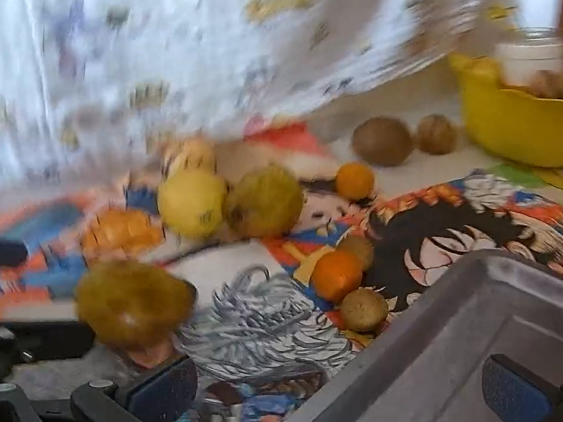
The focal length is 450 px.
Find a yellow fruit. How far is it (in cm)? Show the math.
Pixel: (190, 199)
Endpoints: (186, 237), (195, 169)
Apparent size = sqrt((195 - 186)^2 + (237 - 169)^2) = 69 px
Actual size ≈ 5.1 cm
Depth = focal length * actual size / apparent size = 450 * 5.1 / 69 = 33.3 cm
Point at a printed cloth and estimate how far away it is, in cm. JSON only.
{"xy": [61, 4], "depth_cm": 25.0}
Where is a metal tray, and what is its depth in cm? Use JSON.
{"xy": [404, 411], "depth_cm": 22.3}
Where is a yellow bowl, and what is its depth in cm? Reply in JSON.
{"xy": [530, 130], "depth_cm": 43.3}
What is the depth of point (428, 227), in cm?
36.7
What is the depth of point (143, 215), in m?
0.357
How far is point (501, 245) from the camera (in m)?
0.353
